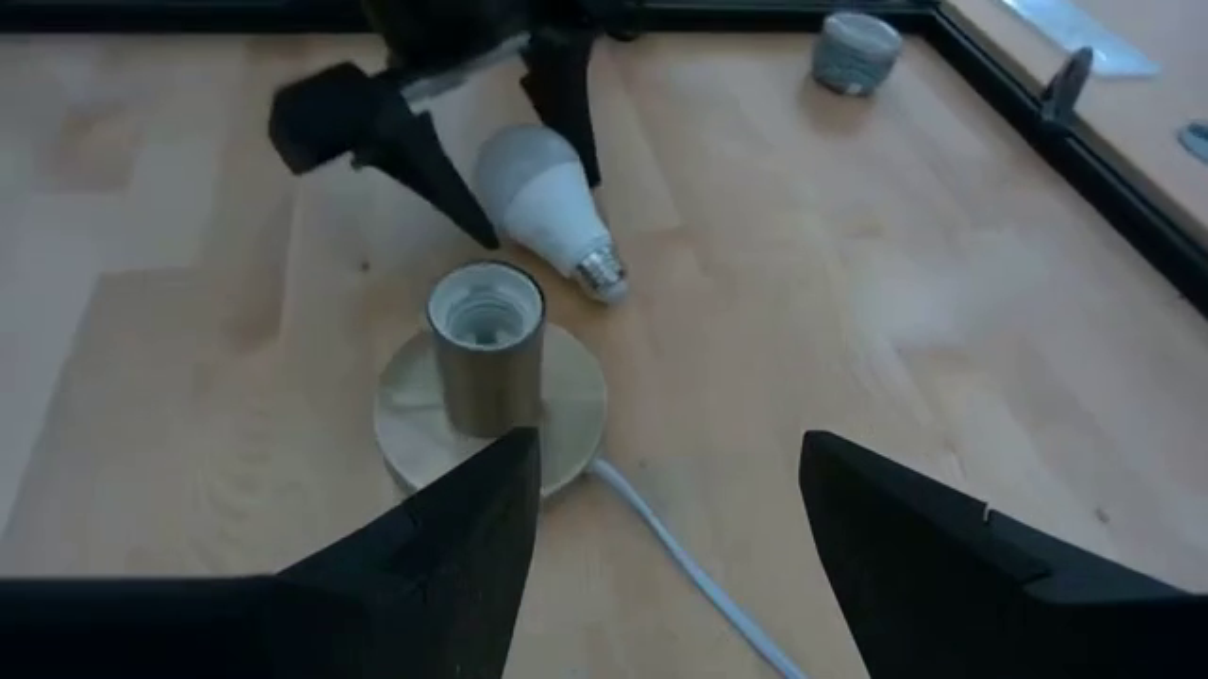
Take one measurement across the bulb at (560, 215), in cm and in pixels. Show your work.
Physical size ≈ 4.4 cm
Edge pixels: (511, 236), (593, 202)
Apparent size = sqrt((593 - 511)^2 + (236 - 202)^2) = 89 px
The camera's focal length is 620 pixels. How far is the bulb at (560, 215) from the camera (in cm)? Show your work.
Depth = focal length * physical size / apparent size = 620 * 4.4 / 89 = 30.7 cm
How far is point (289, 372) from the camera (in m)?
0.277
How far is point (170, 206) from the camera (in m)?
0.331
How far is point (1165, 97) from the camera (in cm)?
54.0
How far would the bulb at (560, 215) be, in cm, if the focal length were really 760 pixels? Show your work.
Depth = focal length * physical size / apparent size = 760 * 4.4 / 89 = 37.6 cm
